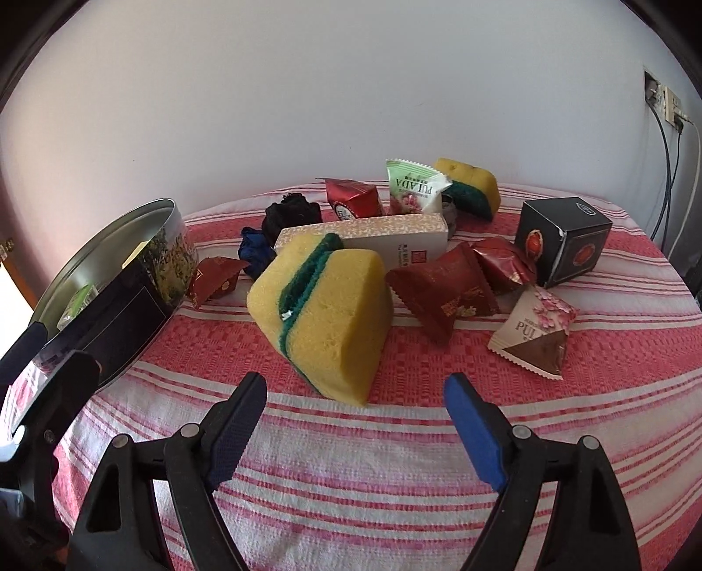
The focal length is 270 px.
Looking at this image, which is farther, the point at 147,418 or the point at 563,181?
the point at 563,181

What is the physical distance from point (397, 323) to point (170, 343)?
178 mm

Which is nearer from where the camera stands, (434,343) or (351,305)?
(351,305)

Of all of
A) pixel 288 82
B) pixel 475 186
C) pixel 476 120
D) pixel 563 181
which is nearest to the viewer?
pixel 475 186

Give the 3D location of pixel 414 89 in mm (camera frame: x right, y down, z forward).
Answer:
(75, -263, 251)

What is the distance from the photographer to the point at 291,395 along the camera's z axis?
0.477ft

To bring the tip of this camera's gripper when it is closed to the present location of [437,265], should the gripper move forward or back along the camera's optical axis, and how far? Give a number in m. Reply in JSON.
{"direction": "forward", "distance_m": 0.019}

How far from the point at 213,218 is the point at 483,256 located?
35.1 cm

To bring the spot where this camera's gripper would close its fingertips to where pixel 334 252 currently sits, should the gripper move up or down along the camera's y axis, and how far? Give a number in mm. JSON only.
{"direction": "up", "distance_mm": 62}

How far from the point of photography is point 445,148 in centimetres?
30.6

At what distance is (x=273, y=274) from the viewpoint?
0.460 feet

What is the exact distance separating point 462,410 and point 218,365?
152 mm

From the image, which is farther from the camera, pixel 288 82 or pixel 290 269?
pixel 288 82

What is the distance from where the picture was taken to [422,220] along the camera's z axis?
178mm

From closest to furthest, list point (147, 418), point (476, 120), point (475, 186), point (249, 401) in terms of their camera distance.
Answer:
1. point (249, 401)
2. point (147, 418)
3. point (475, 186)
4. point (476, 120)

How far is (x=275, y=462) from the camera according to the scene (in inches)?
4.61

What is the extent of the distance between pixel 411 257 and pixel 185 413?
18.4 cm

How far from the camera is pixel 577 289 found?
171 mm

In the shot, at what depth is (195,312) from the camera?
0.668 ft

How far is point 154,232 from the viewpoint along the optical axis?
0.299 m

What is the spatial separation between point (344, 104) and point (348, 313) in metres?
0.298

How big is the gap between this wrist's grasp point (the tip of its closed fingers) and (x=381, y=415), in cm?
2.6

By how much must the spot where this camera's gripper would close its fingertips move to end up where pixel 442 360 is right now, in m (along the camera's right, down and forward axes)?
(0.051, -0.002, 0.020)

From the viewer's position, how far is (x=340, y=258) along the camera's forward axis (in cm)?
13.5

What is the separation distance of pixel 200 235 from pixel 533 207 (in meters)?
0.372

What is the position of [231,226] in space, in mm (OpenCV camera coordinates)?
(-158, -98, 313)

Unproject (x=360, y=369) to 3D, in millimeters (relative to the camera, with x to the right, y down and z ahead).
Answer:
(3, 30, 120)
